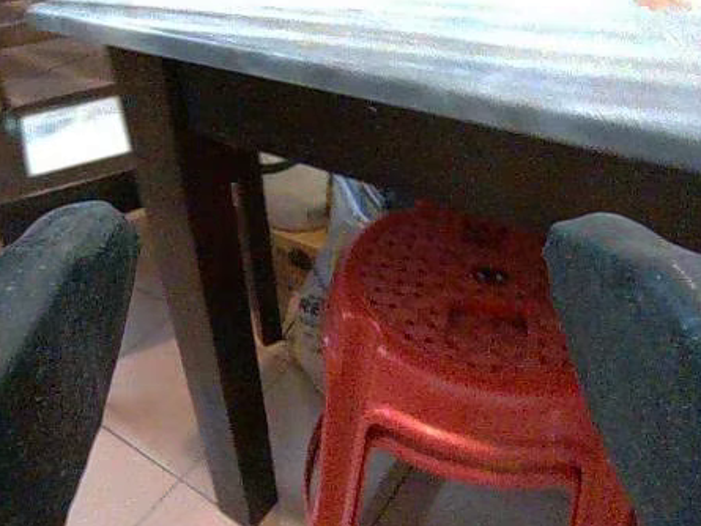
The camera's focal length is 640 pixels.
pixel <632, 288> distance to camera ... 8.0 centimetres
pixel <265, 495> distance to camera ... 88.1 centimetres
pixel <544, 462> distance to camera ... 49.5 centimetres
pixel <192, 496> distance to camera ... 91.7 centimetres
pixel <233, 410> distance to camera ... 73.9 centimetres
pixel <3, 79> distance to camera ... 104.9 centimetres
